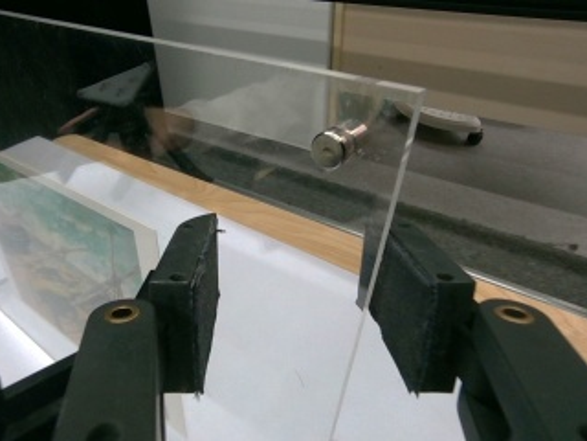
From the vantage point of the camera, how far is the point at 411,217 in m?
1.384

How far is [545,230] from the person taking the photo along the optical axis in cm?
133.7

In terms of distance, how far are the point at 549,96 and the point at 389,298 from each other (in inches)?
50.30

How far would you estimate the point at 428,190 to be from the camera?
4.917ft

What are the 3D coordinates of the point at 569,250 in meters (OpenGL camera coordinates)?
(0.824, -0.091, -1.267)

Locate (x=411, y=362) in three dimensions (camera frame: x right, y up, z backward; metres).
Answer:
(0.024, -0.029, -0.082)

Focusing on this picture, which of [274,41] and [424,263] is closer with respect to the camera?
[424,263]

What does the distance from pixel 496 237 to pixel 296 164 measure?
4.530 ft

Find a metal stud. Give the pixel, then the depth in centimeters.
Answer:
[334, 144], 8.2 centimeters

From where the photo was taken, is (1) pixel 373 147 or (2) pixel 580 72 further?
(2) pixel 580 72

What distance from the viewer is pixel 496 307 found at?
7.1cm

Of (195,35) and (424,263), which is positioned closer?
(424,263)

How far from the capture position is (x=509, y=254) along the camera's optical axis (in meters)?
1.259

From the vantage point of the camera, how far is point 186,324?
0.073m

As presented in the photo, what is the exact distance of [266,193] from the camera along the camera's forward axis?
9.5cm

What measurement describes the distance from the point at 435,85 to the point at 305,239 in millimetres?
1298

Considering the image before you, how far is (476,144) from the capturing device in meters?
1.735

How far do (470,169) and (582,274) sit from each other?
539 mm
